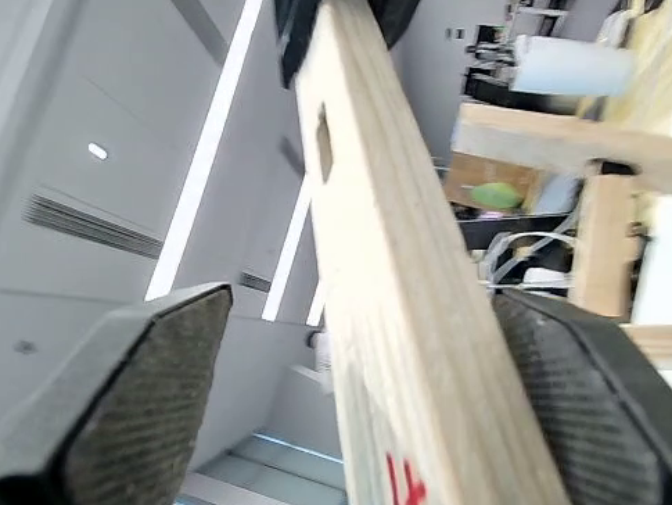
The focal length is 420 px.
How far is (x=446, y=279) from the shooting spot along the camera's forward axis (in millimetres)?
80

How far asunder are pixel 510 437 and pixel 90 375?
0.201 feet

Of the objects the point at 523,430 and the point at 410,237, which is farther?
the point at 410,237

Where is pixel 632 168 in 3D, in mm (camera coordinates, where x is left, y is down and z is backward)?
(-186, -52, -257)

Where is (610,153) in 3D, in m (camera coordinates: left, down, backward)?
(-0.172, -0.062, -0.259)

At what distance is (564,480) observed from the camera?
61 mm

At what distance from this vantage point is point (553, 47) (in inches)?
27.74

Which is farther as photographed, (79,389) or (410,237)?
(410,237)

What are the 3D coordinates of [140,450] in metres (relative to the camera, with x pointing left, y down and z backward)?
(0.030, 0.030, -0.064)

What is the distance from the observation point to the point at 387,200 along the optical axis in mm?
96

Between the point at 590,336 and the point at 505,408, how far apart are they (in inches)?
0.69

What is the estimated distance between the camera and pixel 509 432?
0.200ft

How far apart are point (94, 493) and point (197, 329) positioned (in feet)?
0.107

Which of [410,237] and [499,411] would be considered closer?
[499,411]

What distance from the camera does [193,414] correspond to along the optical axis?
81 millimetres

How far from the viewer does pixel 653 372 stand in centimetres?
5.7

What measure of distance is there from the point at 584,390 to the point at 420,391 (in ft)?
0.080

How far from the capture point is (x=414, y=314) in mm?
74

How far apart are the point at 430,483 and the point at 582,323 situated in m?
0.035

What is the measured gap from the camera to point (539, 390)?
0.226 feet
